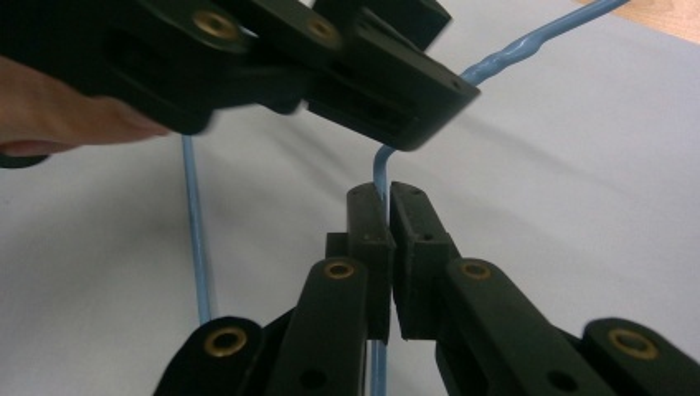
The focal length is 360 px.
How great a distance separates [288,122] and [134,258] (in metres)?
0.100

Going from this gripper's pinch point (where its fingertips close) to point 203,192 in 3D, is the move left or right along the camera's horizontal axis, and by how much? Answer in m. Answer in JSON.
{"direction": "left", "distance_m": 0.082}

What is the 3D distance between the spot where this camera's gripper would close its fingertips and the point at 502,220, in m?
0.074

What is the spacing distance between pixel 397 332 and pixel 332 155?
88 mm

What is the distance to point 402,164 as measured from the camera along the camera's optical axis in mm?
174

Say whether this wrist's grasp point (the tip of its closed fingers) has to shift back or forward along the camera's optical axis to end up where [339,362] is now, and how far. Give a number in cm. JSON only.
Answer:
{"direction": "back", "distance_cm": 6.1}

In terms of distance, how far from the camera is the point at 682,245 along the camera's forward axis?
14.5cm

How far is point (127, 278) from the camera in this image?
164 mm

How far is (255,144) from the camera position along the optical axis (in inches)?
7.43

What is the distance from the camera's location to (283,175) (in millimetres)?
179

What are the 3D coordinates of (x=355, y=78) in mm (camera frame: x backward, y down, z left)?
(-72, -24, -1)

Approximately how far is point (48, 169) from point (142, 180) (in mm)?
58

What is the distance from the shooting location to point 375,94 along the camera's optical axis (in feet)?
0.244

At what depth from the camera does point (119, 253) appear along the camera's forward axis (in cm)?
16.9

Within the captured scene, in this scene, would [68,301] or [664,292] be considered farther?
[68,301]

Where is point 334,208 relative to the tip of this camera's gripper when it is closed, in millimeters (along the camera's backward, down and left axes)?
(-56, -1, 16)

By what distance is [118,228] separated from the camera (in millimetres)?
175

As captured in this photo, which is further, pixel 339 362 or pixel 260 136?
pixel 260 136

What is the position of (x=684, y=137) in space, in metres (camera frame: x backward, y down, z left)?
(-0.166, -0.028, -0.156)

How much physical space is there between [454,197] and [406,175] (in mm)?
24

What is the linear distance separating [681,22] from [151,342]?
341 millimetres

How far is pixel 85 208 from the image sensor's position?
0.598 ft

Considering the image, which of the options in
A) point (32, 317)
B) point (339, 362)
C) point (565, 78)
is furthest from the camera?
point (565, 78)

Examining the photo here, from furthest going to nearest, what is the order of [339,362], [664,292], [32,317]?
[32,317] → [664,292] → [339,362]

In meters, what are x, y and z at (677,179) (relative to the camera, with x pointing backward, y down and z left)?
(-0.157, -0.008, -0.145)

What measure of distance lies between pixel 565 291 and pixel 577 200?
0.138 ft

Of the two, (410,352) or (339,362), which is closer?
(339,362)
